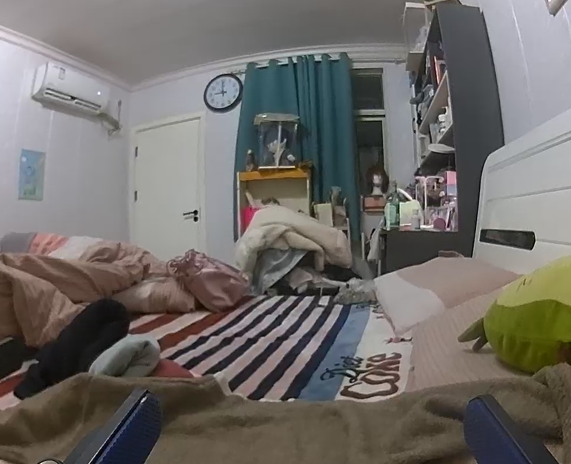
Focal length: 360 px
Q: Straight-line distance, the spot at column 104, row 463 to the spot at column 526, row 195 in centimeters? Round it. Reply in plain English.
A: 120 cm
Q: Straight-line distance, the spot at column 265, row 385 to the spot at column 177, row 203 in centimeters? Round it. Reply in plain English.
A: 323 cm
Q: Straight-line distance, the spot at column 32, row 393 to the spot at column 309, row 394 in centimeters? Round it. Reply in plain English.
A: 51 cm
Q: distance camera the spot at column 177, row 203
Report lengths in centimeters. Round it. Reply in plain English.
A: Approximately 363 cm.
Q: In this picture, how far from the camera is the spot at column 309, row 394 in centimeters? Round it. Reply in plain English.
A: The depth is 59 cm.
Q: How far from the camera would you say the spot at column 189, row 67 is in centimeters? Round it. Reply in plain English.
A: Depth: 353 cm.
Q: What's the depth to the spot at column 526, row 195 in centimeters? Round it. Reply in plain English.
A: The spot at column 526, row 195 sits about 95 cm away.
